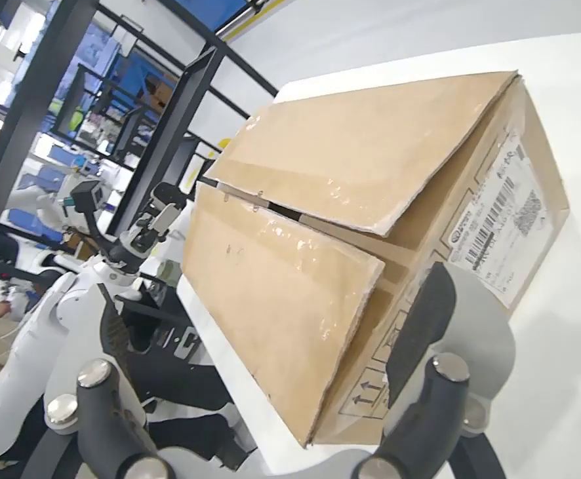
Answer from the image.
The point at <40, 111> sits 0.806 m from the camera.
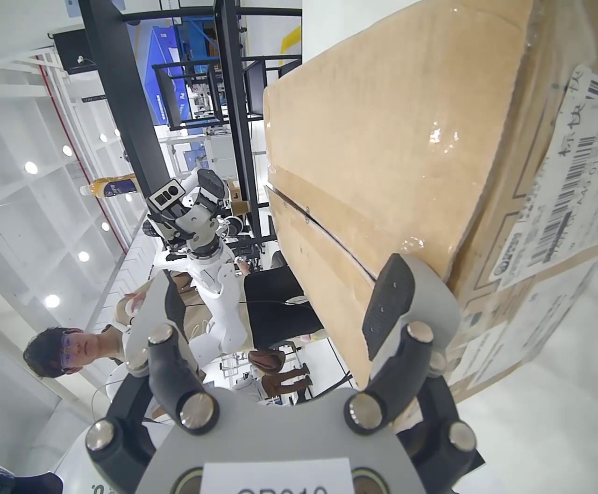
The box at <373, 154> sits 0.109 m from the camera.
